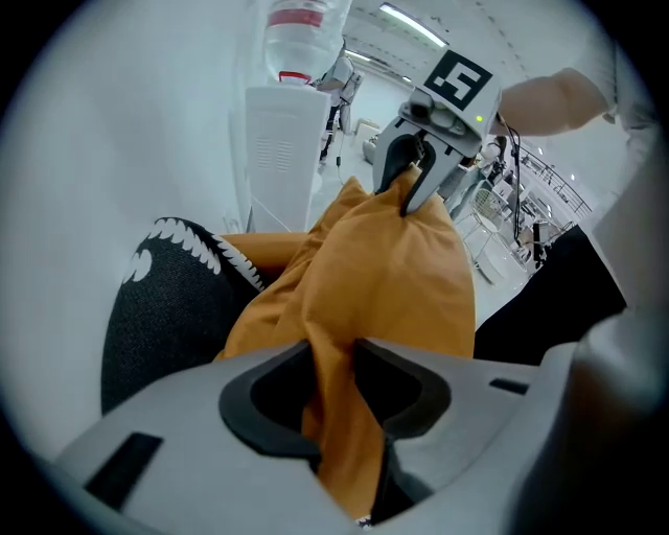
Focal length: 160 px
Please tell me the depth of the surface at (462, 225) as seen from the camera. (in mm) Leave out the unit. 2130
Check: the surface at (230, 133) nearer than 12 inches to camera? nope
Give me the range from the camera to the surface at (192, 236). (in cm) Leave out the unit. 19.9
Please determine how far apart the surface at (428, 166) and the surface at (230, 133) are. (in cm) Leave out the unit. 73.5
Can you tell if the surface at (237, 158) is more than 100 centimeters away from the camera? nope
